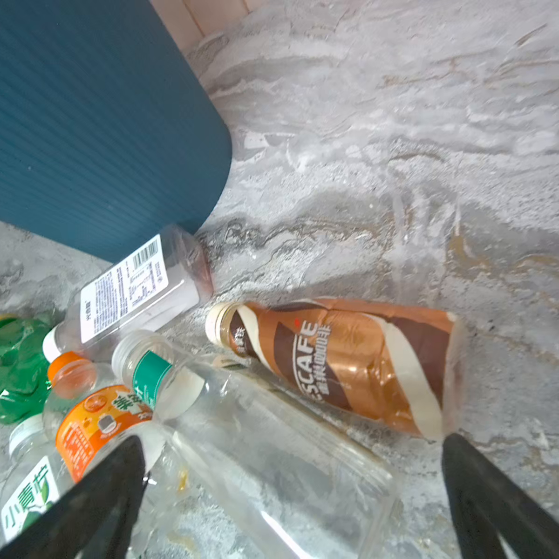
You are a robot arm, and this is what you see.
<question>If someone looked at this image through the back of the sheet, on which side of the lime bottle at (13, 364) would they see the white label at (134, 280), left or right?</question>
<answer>Left.</answer>
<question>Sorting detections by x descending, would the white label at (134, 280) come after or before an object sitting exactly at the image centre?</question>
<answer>After.</answer>
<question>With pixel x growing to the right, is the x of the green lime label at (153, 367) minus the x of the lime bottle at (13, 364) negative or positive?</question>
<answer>Positive.</answer>
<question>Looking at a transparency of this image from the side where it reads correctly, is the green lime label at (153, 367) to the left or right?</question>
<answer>Left.</answer>
